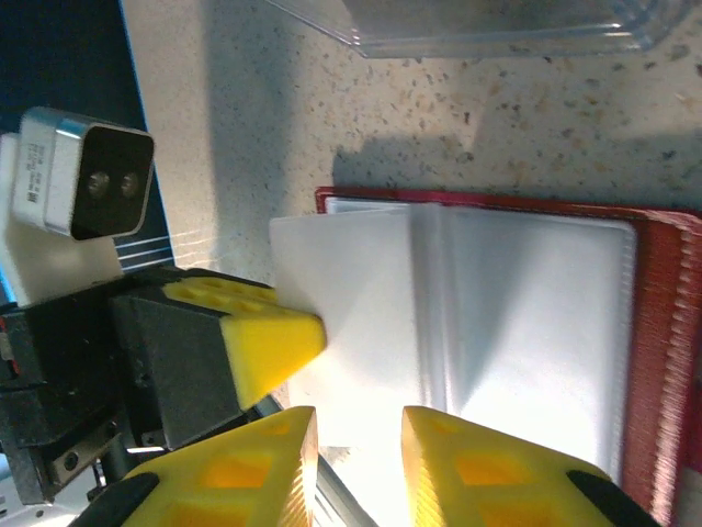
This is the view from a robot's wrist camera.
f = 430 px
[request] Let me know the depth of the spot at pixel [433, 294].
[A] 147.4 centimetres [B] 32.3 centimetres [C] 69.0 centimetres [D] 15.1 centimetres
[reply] [D]
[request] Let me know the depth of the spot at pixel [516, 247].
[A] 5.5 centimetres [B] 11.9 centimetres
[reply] [B]
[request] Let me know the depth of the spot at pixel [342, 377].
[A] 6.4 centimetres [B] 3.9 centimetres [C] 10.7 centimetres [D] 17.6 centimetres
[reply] [D]
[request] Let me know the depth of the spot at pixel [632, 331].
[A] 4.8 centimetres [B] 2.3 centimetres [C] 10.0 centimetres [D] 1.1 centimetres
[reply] [C]
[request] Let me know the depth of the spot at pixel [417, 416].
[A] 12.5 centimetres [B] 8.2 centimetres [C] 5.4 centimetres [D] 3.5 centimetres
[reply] [B]
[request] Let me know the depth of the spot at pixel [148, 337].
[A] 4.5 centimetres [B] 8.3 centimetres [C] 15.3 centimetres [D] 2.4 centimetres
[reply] [C]
